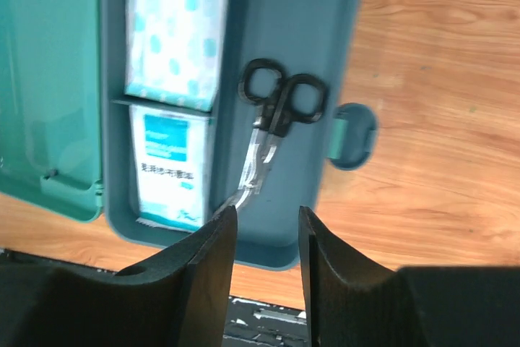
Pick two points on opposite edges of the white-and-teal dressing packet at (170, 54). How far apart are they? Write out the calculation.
Real size ≈ 6.8 cm
Edges: (128, 54), (221, 55)
Apparent size = √((221 - 128)² + (55 - 54)²) = 93 px
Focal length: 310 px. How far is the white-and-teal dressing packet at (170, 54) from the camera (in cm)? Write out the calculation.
Depth = focal length × real size / apparent size = 310 × 6.8 / 93 = 22.7 cm
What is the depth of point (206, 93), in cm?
22.0
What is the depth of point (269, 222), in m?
0.25
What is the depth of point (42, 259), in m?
0.42
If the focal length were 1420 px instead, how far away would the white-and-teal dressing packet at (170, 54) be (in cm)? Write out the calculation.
Depth = focal length × real size / apparent size = 1420 × 6.8 / 93 = 103.8 cm
